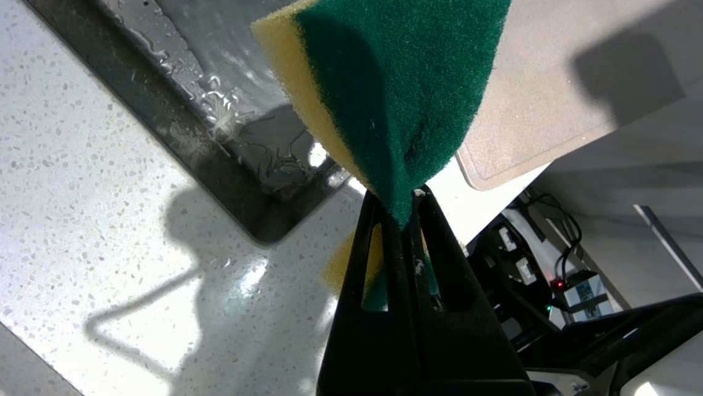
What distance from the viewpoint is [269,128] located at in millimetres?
502

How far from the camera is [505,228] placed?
1007 mm

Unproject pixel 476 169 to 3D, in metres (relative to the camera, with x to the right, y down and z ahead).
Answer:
(0.097, -0.022, 0.308)

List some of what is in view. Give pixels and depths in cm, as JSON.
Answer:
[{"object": "green-and-yellow sponge", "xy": [396, 81], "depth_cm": 7.4}]

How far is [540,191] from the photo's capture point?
105.5 cm

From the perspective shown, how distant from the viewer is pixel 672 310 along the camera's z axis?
0.425m

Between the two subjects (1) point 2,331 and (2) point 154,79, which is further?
(2) point 154,79

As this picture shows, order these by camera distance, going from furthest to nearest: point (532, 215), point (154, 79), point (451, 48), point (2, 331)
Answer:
point (532, 215) > point (154, 79) > point (2, 331) > point (451, 48)

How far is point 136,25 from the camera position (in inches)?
19.28

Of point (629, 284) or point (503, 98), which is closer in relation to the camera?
point (503, 98)

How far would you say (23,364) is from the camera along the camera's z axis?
0.263 meters

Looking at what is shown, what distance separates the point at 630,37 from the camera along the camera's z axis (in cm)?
32.9

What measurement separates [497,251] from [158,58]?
84.8cm

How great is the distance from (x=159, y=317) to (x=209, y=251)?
0.057m

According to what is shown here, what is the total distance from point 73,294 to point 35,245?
0.134 ft

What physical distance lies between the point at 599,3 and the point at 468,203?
0.204 m

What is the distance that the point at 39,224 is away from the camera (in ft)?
0.896

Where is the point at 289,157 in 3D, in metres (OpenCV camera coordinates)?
(-0.076, -0.051, 0.504)
